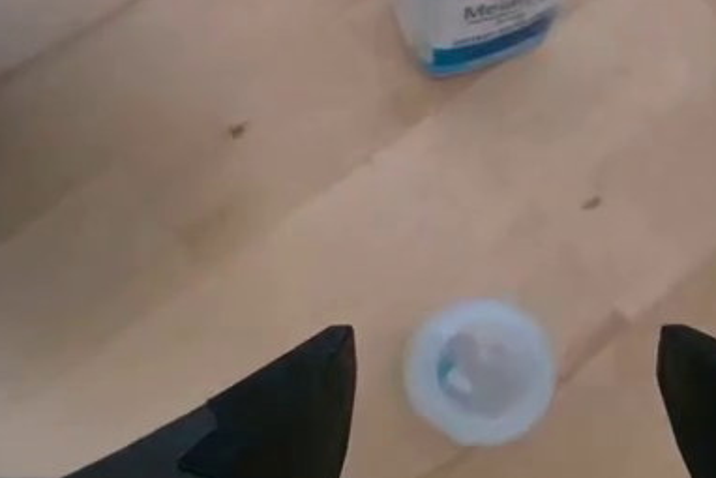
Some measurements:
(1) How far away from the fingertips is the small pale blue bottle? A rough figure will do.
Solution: The gap is 0.08 metres.
